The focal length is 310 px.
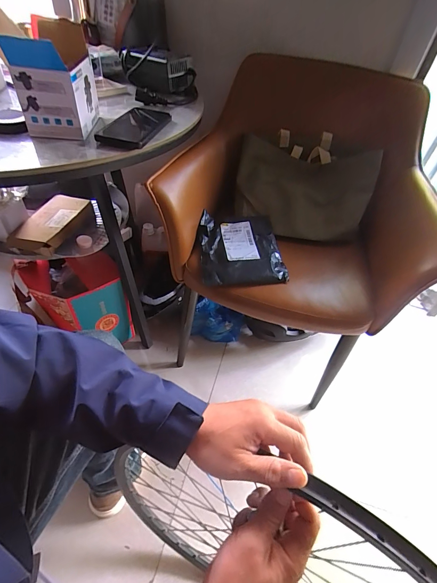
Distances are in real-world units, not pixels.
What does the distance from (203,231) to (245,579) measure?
614 mm

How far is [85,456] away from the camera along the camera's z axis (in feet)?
1.45

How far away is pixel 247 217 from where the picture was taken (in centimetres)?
77.6

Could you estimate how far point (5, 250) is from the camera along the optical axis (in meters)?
0.70

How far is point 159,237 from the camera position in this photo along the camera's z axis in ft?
3.74

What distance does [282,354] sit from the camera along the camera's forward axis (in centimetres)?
105.7

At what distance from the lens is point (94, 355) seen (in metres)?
0.35

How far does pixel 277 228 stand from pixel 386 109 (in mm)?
355

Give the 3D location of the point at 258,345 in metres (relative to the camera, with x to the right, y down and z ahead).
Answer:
(0.142, 0.191, 1.075)

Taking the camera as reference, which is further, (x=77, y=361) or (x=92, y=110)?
(x=92, y=110)

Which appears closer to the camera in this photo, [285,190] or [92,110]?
[92,110]

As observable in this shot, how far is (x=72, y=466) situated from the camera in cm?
42.3

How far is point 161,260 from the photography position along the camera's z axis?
3.836ft

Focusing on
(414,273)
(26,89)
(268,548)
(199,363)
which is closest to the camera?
(268,548)

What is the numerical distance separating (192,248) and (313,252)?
1.008 feet

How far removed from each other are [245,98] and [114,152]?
0.43 meters

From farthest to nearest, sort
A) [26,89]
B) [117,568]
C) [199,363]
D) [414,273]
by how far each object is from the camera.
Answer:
[199,363] > [117,568] > [414,273] > [26,89]

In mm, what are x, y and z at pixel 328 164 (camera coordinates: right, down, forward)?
(280, -325, 780)

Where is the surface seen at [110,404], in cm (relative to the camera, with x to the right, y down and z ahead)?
(-11.6, 12.1, 32.9)

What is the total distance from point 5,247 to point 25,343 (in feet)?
1.57

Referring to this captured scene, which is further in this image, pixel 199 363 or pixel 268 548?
pixel 199 363

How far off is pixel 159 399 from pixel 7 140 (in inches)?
17.28

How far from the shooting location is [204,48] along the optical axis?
0.80 metres
